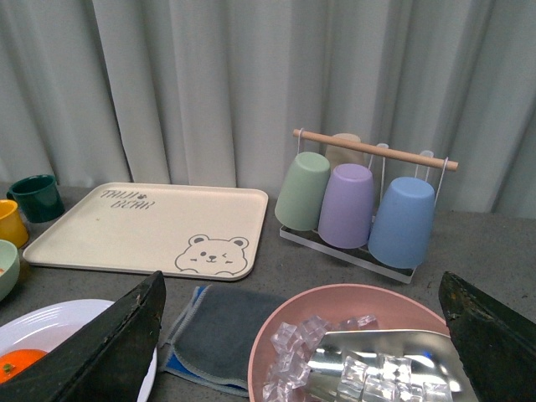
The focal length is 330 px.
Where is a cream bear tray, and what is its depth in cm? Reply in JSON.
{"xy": [181, 230], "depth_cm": 61.2}
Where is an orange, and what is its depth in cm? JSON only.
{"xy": [13, 362], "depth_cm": 34.0}
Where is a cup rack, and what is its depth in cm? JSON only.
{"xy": [360, 257], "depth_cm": 52.1}
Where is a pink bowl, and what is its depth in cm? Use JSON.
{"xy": [337, 303], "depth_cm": 35.9}
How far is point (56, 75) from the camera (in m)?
0.618
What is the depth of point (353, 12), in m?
0.540
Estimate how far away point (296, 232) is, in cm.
58.1
